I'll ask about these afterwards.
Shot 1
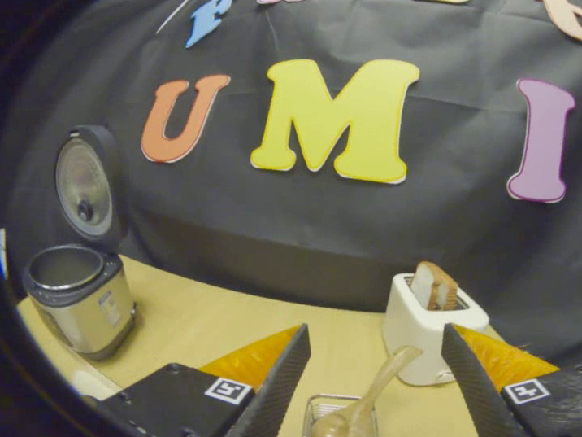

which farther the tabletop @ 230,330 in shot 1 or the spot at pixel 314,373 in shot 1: the tabletop @ 230,330 in shot 1
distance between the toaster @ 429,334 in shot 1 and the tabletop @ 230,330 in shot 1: 38 cm
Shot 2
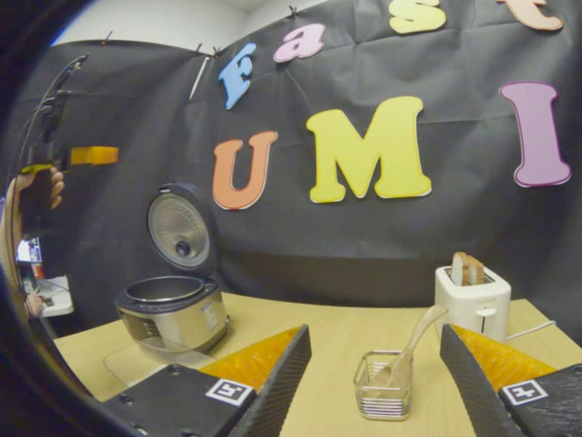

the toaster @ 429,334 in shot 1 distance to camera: 28 cm
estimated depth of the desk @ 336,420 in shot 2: 28 cm
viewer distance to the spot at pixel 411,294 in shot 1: 38 cm
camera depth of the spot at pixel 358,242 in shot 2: 70 cm
